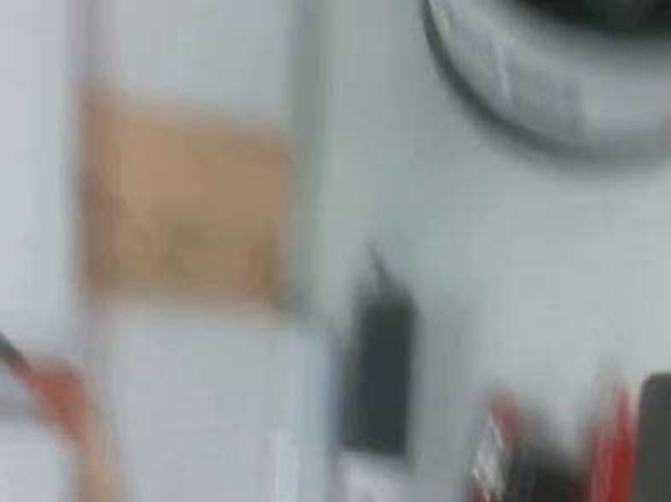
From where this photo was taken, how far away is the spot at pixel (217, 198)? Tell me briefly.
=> Depth: 287 mm.
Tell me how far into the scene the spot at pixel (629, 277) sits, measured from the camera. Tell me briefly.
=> Close to 270 mm.
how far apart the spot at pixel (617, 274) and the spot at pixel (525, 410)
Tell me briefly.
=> About 43 mm apart.
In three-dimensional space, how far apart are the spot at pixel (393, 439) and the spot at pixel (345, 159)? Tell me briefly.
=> 77 mm or so.
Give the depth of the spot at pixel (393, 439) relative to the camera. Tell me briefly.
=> Depth: 266 mm.
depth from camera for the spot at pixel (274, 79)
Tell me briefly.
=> Roughly 289 mm.
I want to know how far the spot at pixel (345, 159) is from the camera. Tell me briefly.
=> Somewhere near 284 mm.
